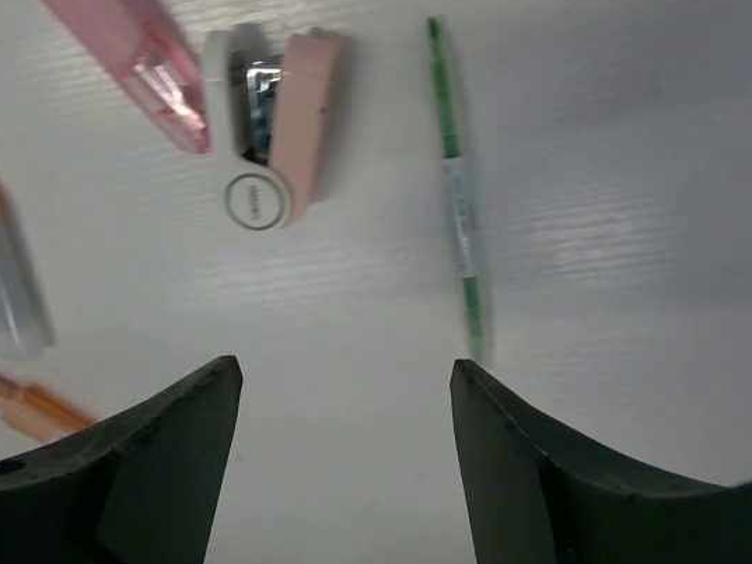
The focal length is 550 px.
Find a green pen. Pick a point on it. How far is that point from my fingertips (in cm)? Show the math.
Where the fingertips would meet: pixel (341, 371), depth ≈ 14.9 cm
Green pen: pixel (458, 189), depth ≈ 20.1 cm
Forward = object depth − fingertip depth = 20.1 − 14.9 = 5.2 cm
Right of the fingertips ≈ 4.1 cm
Down from the fingertips ≈ -6.0 cm
Total distance = √(forward² + right² + down²) = √(5.2² + 4.1² + (-6.0)²) = 8.9 cm
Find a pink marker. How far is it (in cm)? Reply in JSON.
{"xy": [107, 7], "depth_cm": 17.9}
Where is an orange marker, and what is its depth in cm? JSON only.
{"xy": [32, 410], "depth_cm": 28.4}
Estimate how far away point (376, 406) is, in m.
0.265
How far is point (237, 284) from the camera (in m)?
0.239
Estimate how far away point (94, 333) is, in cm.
26.4
